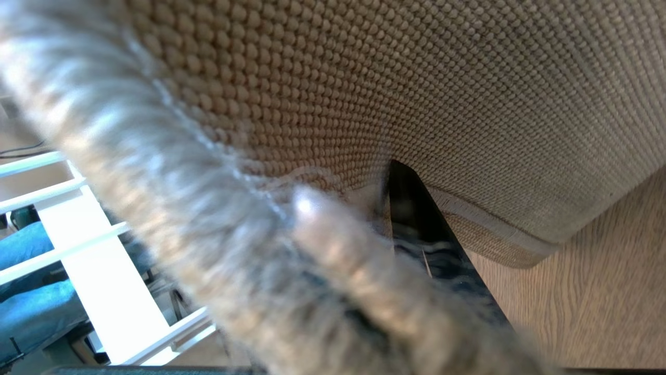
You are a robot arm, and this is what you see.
### i need the depth for pixel <651, 251>
approx. 30.3 centimetres

### Can you tell how far pixel <601, 225> is from the camera?
approx. 32.4 centimetres

### How far is pixel <629, 260> from me, looking through this camera?
approx. 31.8 centimetres

### Checking: how far is pixel <616, 344> from my camera right now?
approx. 36.1 centimetres

### How far are pixel <649, 264> and pixel <616, 344> from each other?
approx. 11.2 centimetres

### Is it pixel <649, 264> or pixel <615, 347> that's closer to the camera?
pixel <649, 264>

